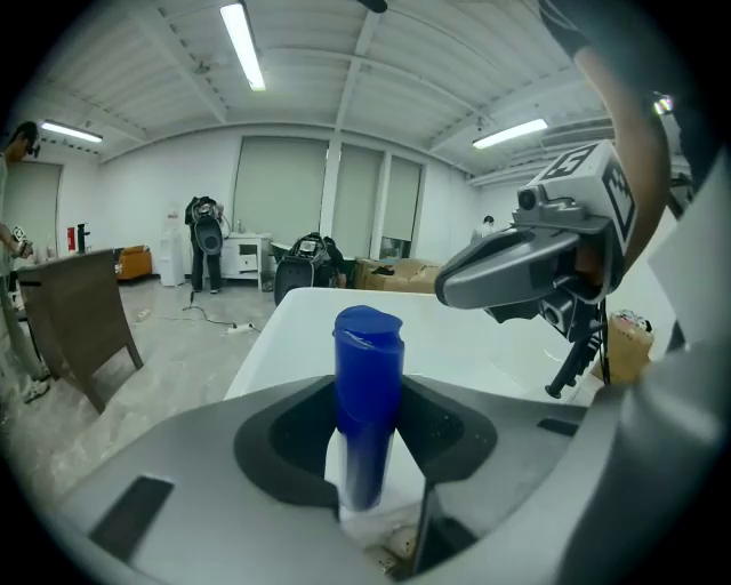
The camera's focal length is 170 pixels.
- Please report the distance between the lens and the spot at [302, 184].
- 270.9 centimetres.
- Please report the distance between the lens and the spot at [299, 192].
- 274.1 centimetres.
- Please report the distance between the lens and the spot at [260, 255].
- 235.6 centimetres.
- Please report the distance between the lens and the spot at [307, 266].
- 137.6 centimetres.
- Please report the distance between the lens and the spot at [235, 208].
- 247.8 centimetres.
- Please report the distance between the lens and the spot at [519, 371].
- 59.9 centimetres.
